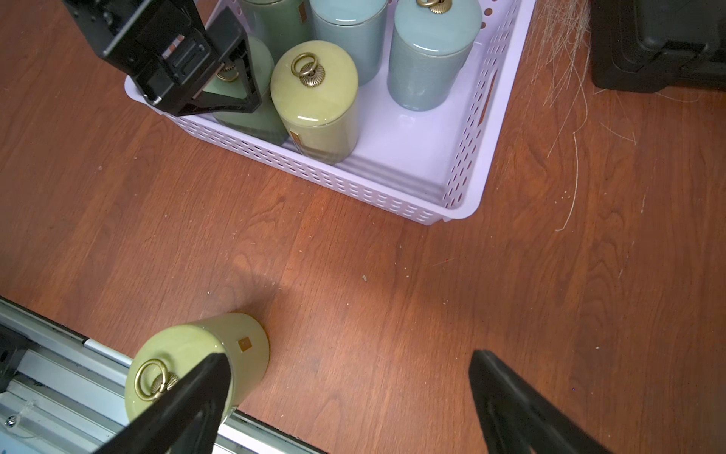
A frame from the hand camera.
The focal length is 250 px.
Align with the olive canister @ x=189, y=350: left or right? left
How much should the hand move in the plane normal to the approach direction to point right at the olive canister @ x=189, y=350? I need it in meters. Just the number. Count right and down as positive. -0.117, 0.069
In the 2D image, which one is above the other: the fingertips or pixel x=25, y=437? The fingertips.
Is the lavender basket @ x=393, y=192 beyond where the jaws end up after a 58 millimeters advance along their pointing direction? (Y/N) Y.
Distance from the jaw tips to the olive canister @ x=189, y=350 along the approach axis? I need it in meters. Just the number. 0.061
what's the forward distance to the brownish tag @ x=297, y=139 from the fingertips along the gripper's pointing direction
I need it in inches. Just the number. 7.6
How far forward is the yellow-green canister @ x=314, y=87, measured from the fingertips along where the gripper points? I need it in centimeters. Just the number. 17.6
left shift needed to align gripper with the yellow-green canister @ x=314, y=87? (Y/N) Y.
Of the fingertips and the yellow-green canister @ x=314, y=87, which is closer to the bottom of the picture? The fingertips.
